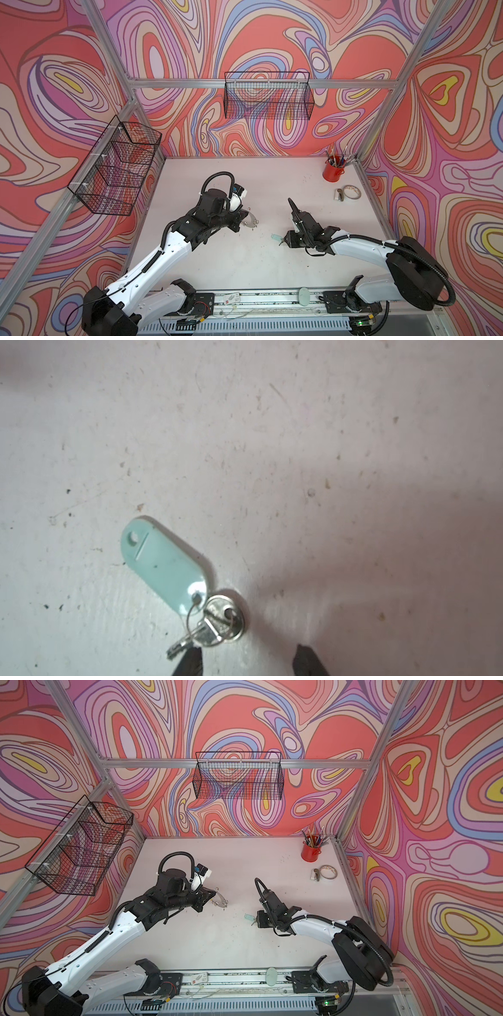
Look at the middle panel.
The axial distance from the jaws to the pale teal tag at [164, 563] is 0.04 m.
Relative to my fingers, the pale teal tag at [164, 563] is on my left.
